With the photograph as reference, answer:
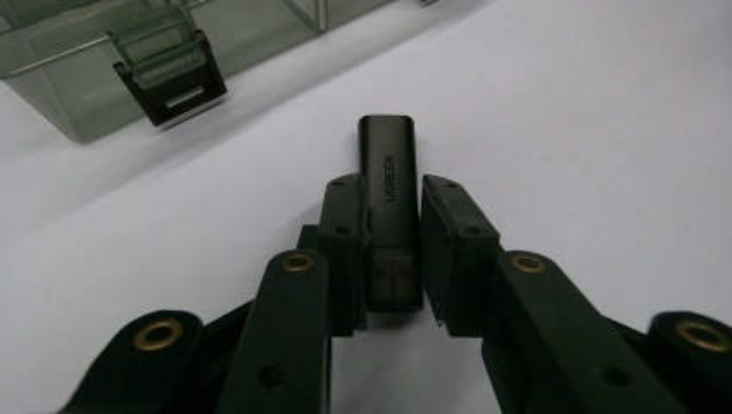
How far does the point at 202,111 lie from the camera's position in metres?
0.13

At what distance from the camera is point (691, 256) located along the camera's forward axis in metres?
0.11

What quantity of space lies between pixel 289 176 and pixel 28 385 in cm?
8.4

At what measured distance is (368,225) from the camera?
9.7 cm

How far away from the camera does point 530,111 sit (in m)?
0.14

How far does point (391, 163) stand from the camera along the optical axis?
10.4cm

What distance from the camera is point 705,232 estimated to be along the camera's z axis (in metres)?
0.12

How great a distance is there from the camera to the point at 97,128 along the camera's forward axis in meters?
0.12

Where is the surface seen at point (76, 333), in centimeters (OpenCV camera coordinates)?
(-7.5, 3.3, 9.7)

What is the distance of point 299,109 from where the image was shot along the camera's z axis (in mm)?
133

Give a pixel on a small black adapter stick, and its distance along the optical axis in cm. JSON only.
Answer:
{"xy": [389, 173], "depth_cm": 10.3}

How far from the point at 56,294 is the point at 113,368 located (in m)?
0.07

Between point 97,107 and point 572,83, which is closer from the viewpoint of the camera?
point 97,107

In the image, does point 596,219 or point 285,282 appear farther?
point 596,219

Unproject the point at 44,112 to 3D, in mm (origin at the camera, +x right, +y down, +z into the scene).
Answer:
(-93, -27, 107)

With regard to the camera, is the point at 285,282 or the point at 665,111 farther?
the point at 665,111

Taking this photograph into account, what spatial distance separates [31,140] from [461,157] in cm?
14.3
